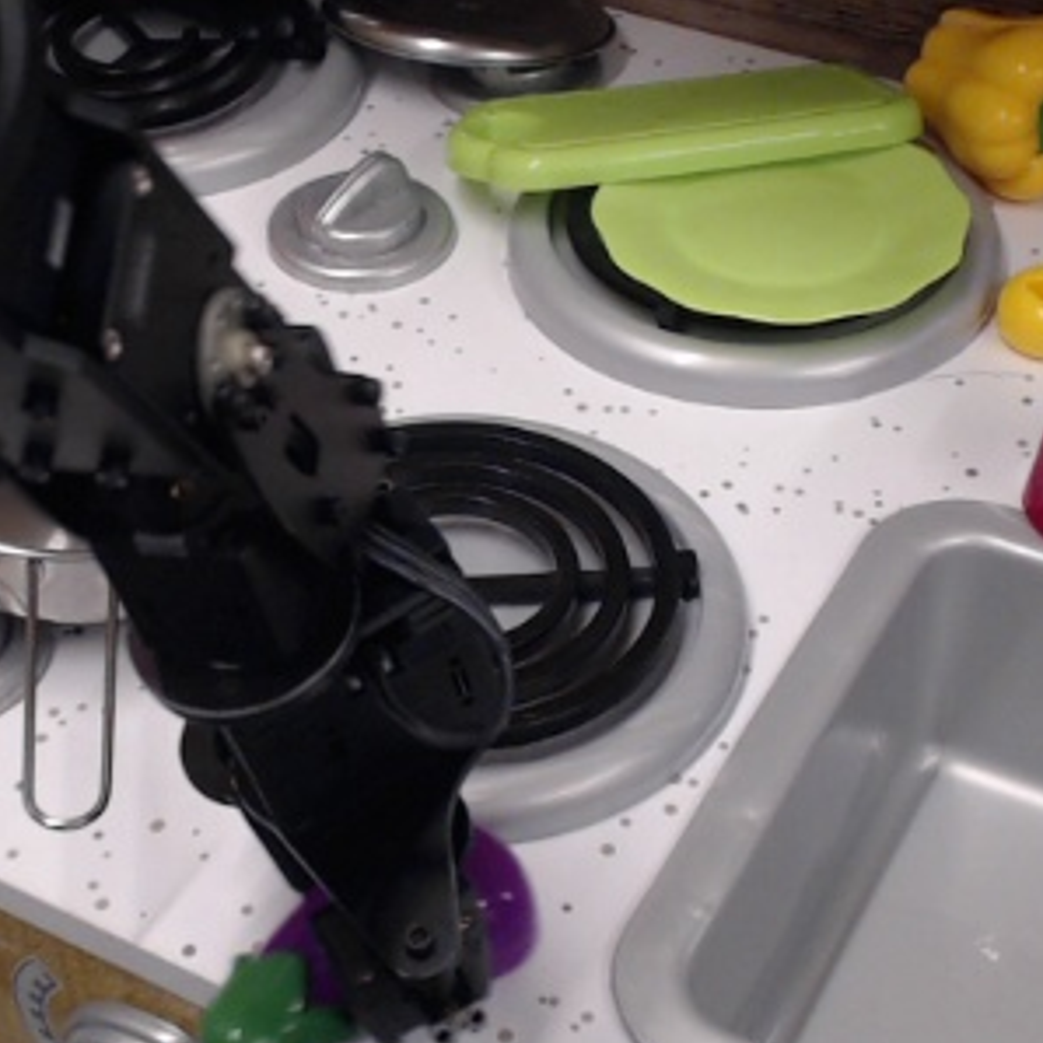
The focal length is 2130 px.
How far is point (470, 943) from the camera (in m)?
0.39
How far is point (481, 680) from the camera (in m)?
0.37
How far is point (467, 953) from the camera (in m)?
0.39
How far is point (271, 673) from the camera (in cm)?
33.9
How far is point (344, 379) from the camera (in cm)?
32.3
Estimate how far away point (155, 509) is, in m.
0.32
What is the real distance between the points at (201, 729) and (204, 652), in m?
0.07
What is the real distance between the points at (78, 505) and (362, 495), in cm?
4.5
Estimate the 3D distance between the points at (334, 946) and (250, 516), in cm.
9.6
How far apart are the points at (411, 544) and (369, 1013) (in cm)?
9.2
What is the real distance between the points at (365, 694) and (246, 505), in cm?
5.4
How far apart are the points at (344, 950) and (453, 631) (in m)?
0.06
